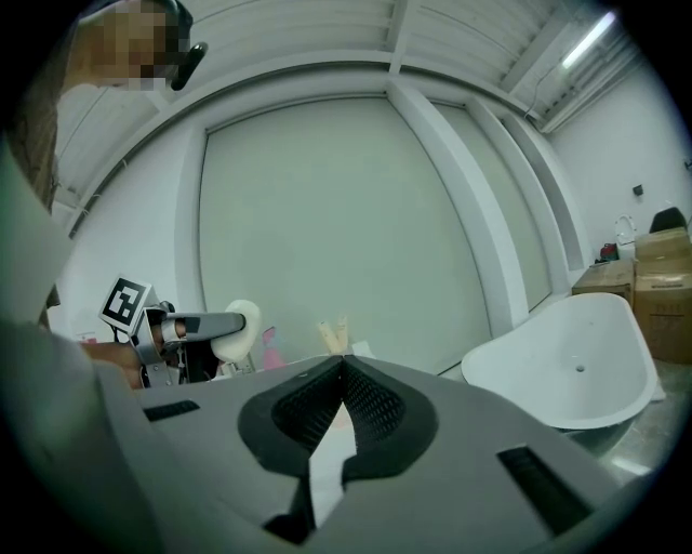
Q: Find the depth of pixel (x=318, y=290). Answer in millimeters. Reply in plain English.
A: Estimated at 782 millimeters.
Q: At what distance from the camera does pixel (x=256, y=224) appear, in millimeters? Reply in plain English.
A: Maybe 816 millimeters.
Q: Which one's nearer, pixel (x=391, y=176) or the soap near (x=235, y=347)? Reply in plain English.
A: The soap near (x=235, y=347).
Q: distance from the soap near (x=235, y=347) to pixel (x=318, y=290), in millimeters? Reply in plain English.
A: roughly 594 millimeters
